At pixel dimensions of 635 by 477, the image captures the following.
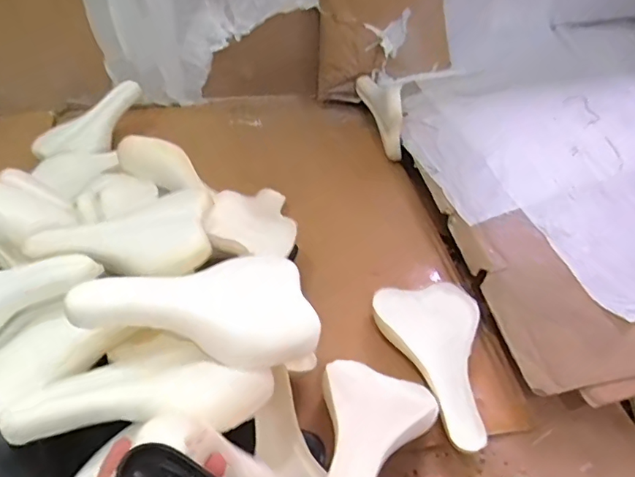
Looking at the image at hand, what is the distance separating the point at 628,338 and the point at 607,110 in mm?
550

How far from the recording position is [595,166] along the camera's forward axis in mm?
892

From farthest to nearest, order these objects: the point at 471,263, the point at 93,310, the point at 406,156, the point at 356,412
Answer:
the point at 406,156, the point at 471,263, the point at 356,412, the point at 93,310

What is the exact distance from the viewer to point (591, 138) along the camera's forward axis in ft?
3.097

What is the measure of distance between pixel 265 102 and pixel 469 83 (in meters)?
0.450

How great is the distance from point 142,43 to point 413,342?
86.2 centimetres

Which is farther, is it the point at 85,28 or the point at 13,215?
the point at 85,28

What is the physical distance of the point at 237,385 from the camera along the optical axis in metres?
0.519

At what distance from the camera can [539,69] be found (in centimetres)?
137.7

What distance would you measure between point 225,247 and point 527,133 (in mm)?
619

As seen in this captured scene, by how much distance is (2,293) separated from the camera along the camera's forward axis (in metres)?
0.559

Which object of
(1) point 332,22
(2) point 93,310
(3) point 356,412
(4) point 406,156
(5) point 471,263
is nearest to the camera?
(2) point 93,310

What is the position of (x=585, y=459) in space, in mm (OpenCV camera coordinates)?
(323, 266, 621)

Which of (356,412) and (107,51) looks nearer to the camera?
(356,412)

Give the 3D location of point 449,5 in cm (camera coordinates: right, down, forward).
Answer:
(37.9, -66.7, 147.6)

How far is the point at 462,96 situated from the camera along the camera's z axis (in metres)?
1.030

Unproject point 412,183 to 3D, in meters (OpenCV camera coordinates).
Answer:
(0.181, -0.105, 0.980)

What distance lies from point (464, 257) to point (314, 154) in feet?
1.327

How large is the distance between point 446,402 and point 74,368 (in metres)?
0.423

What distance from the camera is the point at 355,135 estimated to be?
111.6 cm

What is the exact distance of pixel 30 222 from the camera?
678 mm

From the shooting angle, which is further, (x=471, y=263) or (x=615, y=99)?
(x=615, y=99)

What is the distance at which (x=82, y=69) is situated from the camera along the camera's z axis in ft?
3.609
